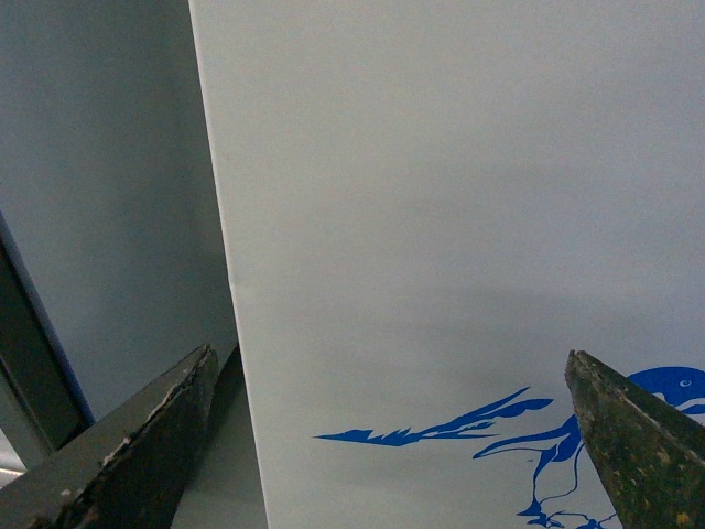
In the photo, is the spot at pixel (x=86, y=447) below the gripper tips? Yes.
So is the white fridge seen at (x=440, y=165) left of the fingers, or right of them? The white fridge seen at (x=440, y=165) lies to the gripper's right.
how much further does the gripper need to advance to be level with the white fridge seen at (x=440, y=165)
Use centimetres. The remaining forward travel before the fingers are even with the white fridge seen at (x=440, y=165) is 7.3 centimeters.
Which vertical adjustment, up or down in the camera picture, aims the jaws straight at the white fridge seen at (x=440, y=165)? Per the wrist feed, pointing the jaws at the white fridge seen at (x=440, y=165) needs a move up.
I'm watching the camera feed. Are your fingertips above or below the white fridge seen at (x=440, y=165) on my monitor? The fingertips appear below the white fridge seen at (x=440, y=165) in the frame.
